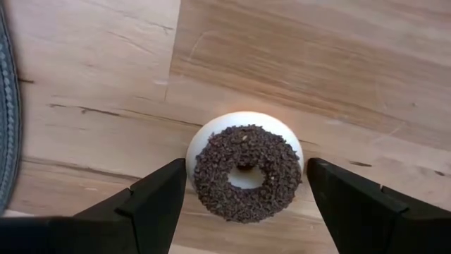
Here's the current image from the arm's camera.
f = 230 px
**Question:** Estimate the sideways and vertical offset of the brown donut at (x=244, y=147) from the gripper's line of sight. Report lengths in millimeters.
**Answer:** Left: 5 mm, then up: 18 mm

